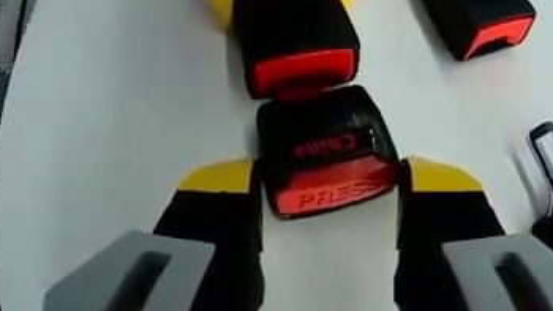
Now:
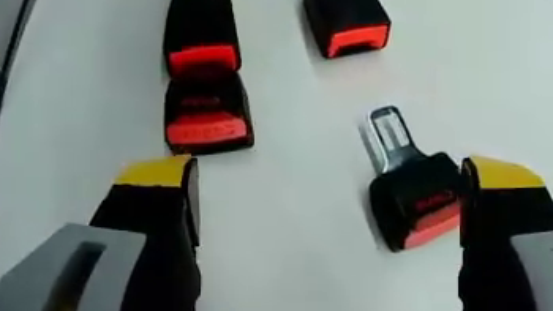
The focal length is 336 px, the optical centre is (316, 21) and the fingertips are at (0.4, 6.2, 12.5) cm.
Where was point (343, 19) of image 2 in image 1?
[481, 10]
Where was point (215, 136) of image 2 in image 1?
[356, 194]
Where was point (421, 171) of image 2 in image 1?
out of view
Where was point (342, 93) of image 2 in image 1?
[482, 102]
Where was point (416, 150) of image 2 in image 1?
out of view
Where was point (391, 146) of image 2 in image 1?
out of view
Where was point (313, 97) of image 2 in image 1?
[453, 113]
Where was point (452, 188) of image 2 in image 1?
out of view
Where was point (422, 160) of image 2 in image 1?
out of view
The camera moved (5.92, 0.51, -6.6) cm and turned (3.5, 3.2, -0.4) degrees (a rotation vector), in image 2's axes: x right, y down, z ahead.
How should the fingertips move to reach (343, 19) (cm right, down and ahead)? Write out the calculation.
Same point in image 1: (481, 10)
Lens distortion: too large to triangulate
Depth ≈ 22.5 cm
Right of the camera = (x - centre x) * depth / focal length = (343 - 316) * 22.5 / 336 = 1.8 cm
Down from the camera = (y - centre y) * depth / focal length = (19 - 21) * 22.5 / 336 = -0.1 cm
From the fingertips = (right, down, depth) - fingertips = (1.8, -0.1, 22.5) - (0.4, 6.2, 12.5) = (1.4, -6.3, 10.0) cm
Between the fingers? no
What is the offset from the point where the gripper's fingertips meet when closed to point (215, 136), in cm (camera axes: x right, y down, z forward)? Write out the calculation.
Same point in image 1: (356, 194)
Lens distortion: too large to triangulate
Depth ≈ 16.8 cm
Right of the camera ≈ -5.5 cm
Down from the camera ≈ 6.2 cm
From the fingertips = (right, down, depth) - fingertips = (-5.5, 6.2, 16.8) - (0.4, 6.2, 12.5) = (-5.9, 0.0, 4.3) cm
Between the fingers? no
